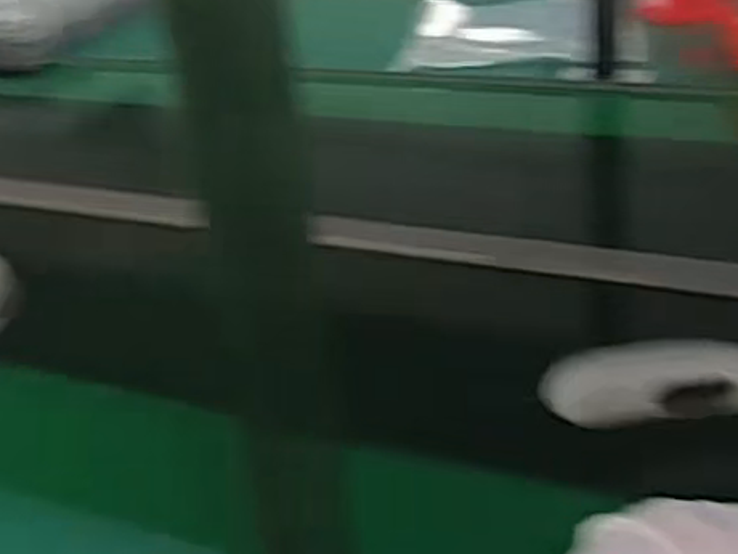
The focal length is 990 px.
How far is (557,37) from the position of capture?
4.727 ft

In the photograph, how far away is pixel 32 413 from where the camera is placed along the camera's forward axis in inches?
34.18

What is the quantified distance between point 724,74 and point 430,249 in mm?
476

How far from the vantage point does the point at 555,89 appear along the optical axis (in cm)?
138.6

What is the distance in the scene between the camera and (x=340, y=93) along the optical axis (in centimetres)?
156.8

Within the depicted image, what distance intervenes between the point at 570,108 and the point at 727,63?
21.4 centimetres

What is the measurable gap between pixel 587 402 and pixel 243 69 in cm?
109.9

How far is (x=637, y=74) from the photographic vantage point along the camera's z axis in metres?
1.285

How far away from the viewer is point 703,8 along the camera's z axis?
56.41 inches

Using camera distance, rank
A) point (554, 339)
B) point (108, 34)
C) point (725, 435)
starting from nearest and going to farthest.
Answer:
point (725, 435)
point (554, 339)
point (108, 34)

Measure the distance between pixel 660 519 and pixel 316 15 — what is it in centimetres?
116.1

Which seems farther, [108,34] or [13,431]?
[108,34]

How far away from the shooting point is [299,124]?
160.2cm

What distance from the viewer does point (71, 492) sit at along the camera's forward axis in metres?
0.860

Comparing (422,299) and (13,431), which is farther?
(422,299)

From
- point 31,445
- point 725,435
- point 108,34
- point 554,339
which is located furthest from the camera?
point 108,34

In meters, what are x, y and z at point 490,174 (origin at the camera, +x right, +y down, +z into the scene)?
(0.182, -0.157, 1.509)

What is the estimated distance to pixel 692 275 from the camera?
1.202 metres

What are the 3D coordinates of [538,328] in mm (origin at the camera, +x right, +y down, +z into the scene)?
(219, 64, 1324)

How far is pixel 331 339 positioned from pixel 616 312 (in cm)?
40.1

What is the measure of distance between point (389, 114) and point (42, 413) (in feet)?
2.744

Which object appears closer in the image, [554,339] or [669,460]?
[669,460]

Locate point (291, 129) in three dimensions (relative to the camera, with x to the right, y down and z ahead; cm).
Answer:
(-12.7, -24.2, 160.8)
